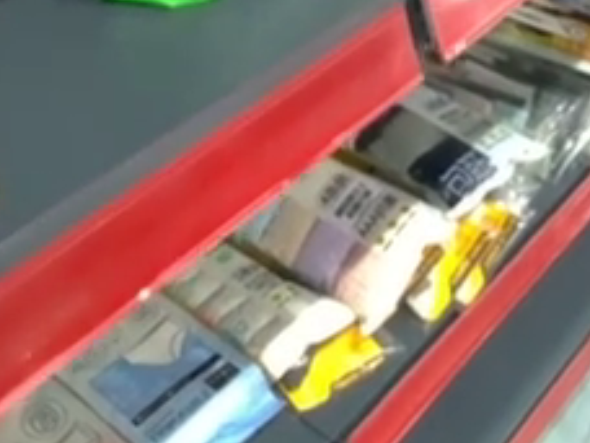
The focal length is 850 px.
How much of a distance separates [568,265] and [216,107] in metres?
1.112

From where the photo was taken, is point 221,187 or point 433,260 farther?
point 433,260

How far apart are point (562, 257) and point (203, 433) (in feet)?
2.773

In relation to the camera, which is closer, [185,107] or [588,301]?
[185,107]

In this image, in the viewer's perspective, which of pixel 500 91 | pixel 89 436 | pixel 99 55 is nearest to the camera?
pixel 99 55

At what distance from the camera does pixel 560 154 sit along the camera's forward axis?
93.8cm

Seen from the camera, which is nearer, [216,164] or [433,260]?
[216,164]

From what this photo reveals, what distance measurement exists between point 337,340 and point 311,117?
1.360 ft

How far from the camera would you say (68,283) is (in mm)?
301

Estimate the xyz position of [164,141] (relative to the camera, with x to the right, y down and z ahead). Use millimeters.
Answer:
(-51, -30, 325)

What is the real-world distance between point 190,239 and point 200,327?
41.6 cm

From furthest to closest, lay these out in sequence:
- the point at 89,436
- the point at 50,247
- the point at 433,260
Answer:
the point at 433,260
the point at 89,436
the point at 50,247

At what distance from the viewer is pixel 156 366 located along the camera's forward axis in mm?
710

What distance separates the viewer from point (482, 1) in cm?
45.6

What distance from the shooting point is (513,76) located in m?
0.990

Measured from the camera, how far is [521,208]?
84.8 centimetres

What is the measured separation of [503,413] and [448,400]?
7.5cm

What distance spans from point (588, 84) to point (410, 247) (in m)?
0.412

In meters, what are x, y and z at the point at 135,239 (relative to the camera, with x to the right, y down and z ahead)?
(-0.060, 0.007, 0.319)

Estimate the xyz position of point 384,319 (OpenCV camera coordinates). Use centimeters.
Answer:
(8.1, 9.1, 78.4)

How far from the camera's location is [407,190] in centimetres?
80.8

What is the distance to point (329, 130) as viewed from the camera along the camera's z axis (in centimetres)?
38.8

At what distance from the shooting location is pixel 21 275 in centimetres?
28.8
